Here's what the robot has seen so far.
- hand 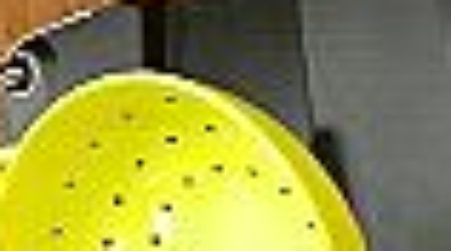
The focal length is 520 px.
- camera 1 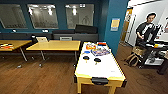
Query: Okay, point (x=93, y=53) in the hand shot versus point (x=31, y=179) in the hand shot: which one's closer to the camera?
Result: point (x=31, y=179) in the hand shot
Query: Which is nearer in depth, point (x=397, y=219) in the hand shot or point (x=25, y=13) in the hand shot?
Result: point (x=397, y=219) in the hand shot
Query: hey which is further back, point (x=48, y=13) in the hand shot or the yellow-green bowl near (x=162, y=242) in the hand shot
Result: point (x=48, y=13) in the hand shot
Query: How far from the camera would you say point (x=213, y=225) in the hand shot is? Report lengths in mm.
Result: 173
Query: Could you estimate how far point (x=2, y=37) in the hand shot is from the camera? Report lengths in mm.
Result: 1116
